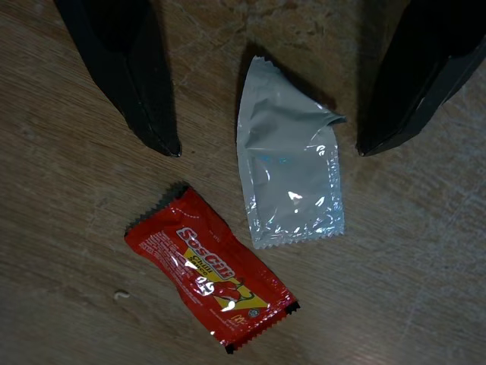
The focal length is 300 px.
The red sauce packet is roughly 3.5 cm across.
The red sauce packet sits 12.4 cm from the camera.
